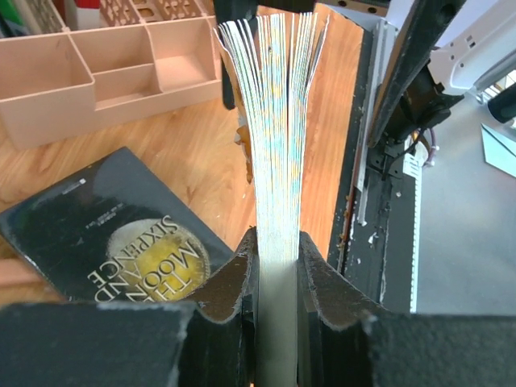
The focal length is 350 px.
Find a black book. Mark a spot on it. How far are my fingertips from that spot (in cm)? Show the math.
Where the fingertips would meet: pixel (279, 237), depth ≈ 14.9 cm
Black book: pixel (116, 242), depth ≈ 34.5 cm
Ahead = object depth − fingertip depth = 34.5 − 14.9 = 19.6 cm
Right of the fingertips ≈ -16.4 cm
Down from the fingertips ≈ 2.8 cm
Straight-line distance = √(ahead² + right² + down²) = √(19.6² + (-16.4)² + 2.8²) = 25.7 cm
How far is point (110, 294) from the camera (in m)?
0.32
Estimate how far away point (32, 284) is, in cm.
33.0
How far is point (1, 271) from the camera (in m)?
0.31
